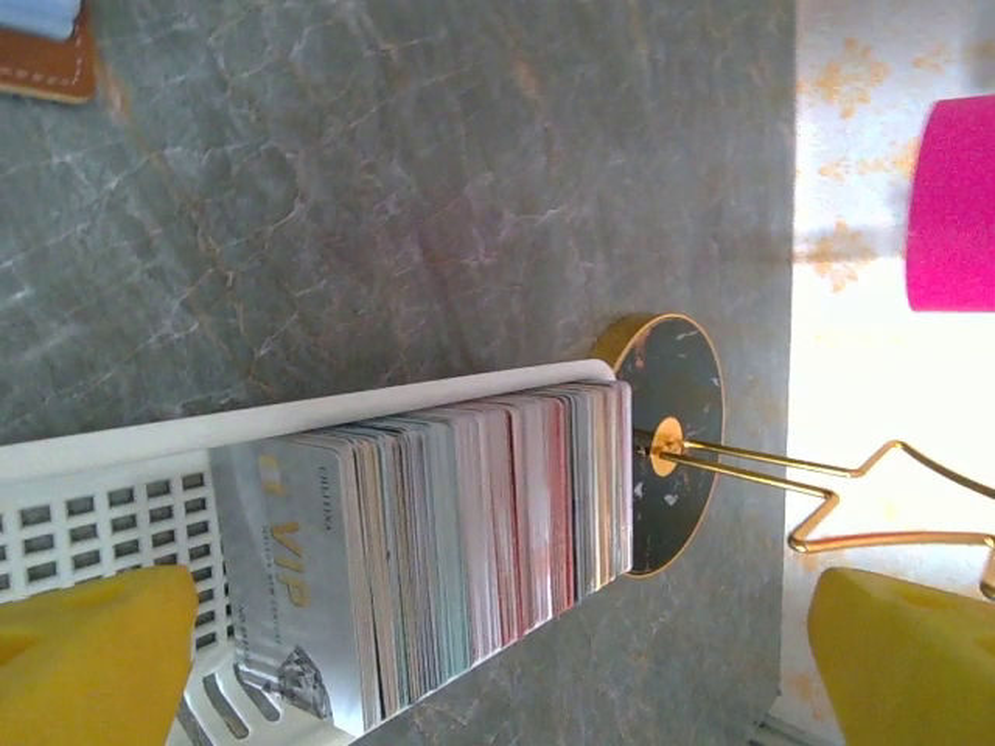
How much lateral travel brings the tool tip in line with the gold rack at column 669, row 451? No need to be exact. Best guess: 0.09 meters to the right.
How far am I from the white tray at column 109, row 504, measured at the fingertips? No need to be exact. roughly 0.13 meters
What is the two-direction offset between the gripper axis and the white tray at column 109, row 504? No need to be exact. Shift 0.11 meters to the left and 0.03 meters down.
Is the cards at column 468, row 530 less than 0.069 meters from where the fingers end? no
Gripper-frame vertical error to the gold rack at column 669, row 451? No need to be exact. In the gripper's frame, the vertical correction needed to align with the gold rack at column 669, row 451 is 0.12 meters down.
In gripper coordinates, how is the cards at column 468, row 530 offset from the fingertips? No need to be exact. The fingertips will meet the cards at column 468, row 530 after a gripper-frame move of 0.01 meters to the left, 0.06 meters down and 0.08 meters forward.
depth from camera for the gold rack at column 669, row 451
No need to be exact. Somewhere near 0.35 meters.
